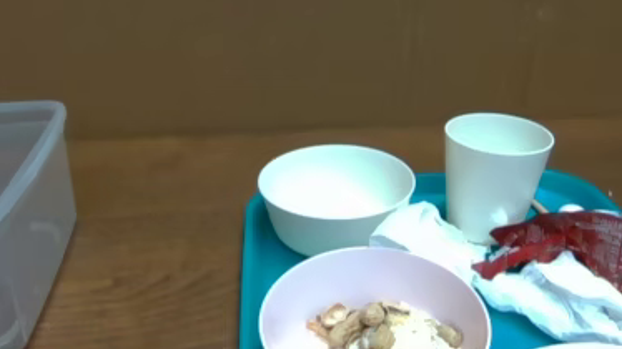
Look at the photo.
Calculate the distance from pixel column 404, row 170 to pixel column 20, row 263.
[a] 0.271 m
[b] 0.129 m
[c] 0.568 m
[a] 0.271 m
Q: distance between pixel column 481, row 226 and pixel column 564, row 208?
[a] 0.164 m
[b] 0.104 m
[b] 0.104 m
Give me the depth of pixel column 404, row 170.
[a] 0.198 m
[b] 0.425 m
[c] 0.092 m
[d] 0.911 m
[b] 0.425 m
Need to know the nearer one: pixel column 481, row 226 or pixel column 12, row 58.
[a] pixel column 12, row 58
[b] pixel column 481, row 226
[b] pixel column 481, row 226
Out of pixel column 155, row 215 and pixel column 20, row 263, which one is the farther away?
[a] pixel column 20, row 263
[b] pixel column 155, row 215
[b] pixel column 155, row 215
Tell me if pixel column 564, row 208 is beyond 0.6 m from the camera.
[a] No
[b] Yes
[a] No
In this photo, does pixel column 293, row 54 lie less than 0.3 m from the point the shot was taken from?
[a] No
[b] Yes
[a] No
